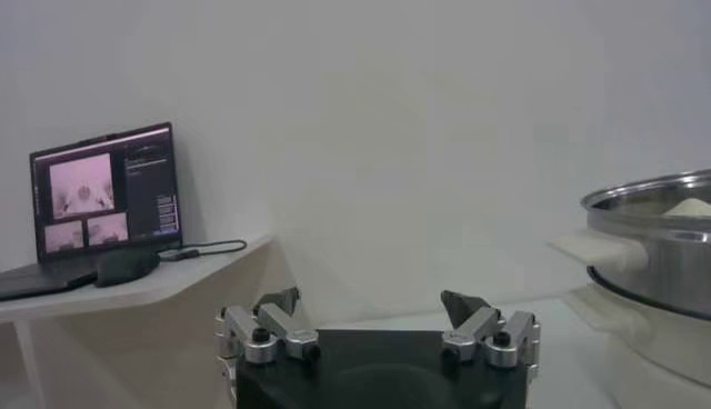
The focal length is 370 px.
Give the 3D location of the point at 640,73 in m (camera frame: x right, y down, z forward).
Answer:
(0.478, -0.223, 0.610)

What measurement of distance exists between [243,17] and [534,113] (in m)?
0.601

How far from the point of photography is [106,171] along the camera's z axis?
79.1 cm

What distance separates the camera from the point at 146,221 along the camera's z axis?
763 millimetres

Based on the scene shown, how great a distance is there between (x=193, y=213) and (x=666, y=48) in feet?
3.060

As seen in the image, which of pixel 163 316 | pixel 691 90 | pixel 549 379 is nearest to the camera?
pixel 549 379

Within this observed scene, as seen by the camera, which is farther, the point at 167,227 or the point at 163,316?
the point at 163,316

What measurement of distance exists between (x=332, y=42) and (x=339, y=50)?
0.069ft

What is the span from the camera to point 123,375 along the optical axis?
2.830 ft

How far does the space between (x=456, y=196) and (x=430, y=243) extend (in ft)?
0.336

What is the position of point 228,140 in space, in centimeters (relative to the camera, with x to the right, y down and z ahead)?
(-27.2, -13.8, 76.9)

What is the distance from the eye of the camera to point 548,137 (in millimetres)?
646

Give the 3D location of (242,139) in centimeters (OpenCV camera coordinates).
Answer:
(-23.9, -13.9, 76.2)

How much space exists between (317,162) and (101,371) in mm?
740

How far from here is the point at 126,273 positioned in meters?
0.484

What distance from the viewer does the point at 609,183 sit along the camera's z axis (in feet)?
2.073

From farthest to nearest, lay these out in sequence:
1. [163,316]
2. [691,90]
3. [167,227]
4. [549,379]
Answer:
[163,316] > [167,227] > [691,90] > [549,379]

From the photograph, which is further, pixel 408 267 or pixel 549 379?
pixel 408 267

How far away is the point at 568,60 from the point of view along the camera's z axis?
63.1 cm

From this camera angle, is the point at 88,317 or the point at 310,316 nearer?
the point at 310,316

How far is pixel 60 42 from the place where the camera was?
0.839 metres

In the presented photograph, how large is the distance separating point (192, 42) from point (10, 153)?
1.822ft

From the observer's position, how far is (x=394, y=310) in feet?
2.365
